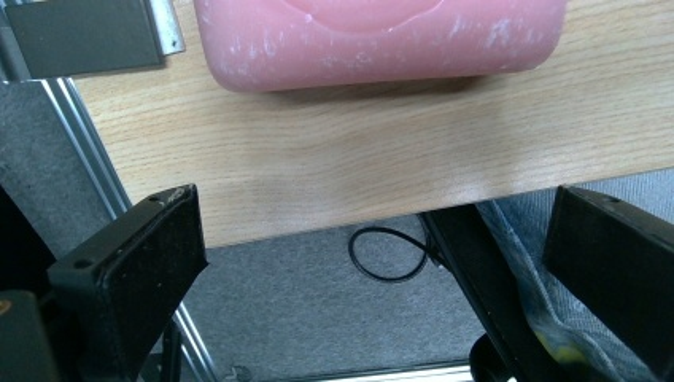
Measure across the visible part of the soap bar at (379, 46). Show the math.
Physical size: about 7.4 cm
Edges: (202, 46), (555, 46)
Size in the image = 555 - 202 = 353 px
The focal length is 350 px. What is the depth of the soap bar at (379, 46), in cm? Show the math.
Distance = focal length * physical size / size in the image = 350 * 7.4 / 353 = 7.3 cm
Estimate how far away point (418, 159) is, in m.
0.107
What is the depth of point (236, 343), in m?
0.963
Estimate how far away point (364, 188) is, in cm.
11.2
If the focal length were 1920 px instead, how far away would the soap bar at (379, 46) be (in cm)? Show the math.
Distance = focal length * physical size / size in the image = 1920 * 7.4 / 353 = 40.2 cm
